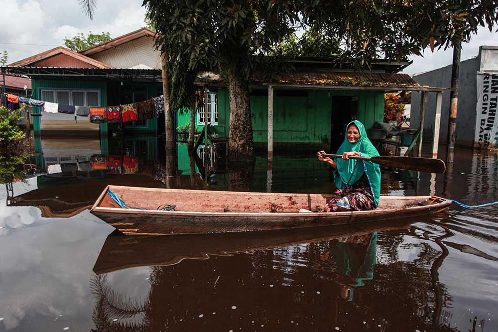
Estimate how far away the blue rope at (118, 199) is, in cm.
500.0
